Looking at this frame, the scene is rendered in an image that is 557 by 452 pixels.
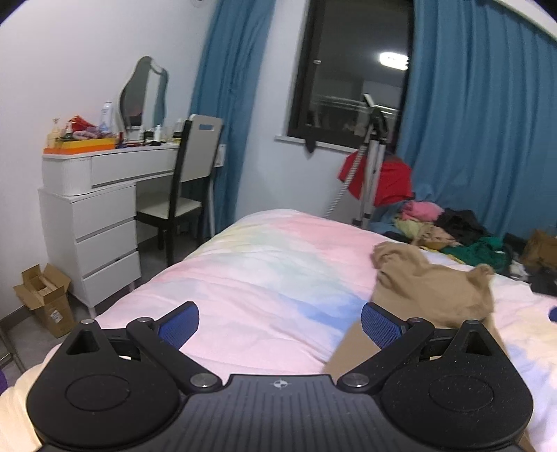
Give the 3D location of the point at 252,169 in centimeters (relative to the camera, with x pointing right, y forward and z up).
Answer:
(-22.1, 188.2, 55.1)

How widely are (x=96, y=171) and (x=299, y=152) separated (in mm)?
1317

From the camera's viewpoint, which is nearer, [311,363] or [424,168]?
[311,363]

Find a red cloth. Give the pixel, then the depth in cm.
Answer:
[390,181], 127.2 cm

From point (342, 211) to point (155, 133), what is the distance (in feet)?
4.38

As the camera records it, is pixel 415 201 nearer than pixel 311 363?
No

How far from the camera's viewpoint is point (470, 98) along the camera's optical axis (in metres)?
1.15

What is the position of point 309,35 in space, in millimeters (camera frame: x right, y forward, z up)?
(205, 1471, 1559)

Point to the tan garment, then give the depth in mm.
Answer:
[432,289], 416 mm

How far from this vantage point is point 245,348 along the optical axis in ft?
0.96

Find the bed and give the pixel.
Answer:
(265,278)

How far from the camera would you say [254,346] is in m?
0.30

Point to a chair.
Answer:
(188, 181)

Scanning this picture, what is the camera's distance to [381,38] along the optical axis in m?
1.34

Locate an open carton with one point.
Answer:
(45,299)

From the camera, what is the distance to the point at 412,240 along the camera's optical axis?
4.170ft

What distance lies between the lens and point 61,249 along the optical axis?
84.4 centimetres

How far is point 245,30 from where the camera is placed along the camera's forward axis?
1.40 meters

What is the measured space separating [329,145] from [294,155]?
10.34 inches

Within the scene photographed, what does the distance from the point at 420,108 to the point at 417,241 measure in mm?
862

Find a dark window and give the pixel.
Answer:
(352, 73)

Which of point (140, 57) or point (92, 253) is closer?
point (92, 253)

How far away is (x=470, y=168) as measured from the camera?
1.34 metres
